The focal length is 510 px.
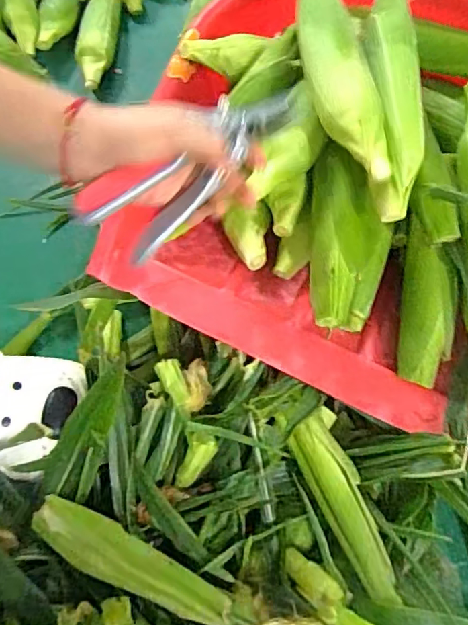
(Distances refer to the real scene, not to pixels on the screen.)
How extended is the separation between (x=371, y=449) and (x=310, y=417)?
0.061 metres

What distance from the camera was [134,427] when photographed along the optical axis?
0.506 meters

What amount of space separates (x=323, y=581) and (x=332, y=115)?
0.382 m

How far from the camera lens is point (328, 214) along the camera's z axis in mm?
457

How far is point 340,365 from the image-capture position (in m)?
0.487

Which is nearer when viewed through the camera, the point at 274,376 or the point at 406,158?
the point at 406,158

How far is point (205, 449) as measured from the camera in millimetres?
490

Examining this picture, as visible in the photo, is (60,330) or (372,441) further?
(60,330)

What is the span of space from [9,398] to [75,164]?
27.5 centimetres

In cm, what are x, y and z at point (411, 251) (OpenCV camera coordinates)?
(17.8, -6.5, 49.7)

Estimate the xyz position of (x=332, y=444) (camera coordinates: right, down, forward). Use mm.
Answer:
(89, 112, 478)

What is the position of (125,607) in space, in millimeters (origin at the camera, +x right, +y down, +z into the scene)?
(-83, 221, 444)

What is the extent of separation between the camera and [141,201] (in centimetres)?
38.3

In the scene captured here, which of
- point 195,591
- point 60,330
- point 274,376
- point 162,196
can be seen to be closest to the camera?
point 162,196

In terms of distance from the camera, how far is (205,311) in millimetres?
498

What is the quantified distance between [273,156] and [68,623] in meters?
0.400

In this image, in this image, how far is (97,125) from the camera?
31.9cm

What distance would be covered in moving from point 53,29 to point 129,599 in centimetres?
75.4

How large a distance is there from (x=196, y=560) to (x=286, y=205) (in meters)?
0.322

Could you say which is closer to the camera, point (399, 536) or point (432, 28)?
point (399, 536)

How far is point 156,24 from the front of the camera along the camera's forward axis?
81.0cm

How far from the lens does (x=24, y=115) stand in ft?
1.044

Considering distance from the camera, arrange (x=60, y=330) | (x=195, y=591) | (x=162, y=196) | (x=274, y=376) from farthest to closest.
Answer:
(x=60, y=330), (x=274, y=376), (x=195, y=591), (x=162, y=196)
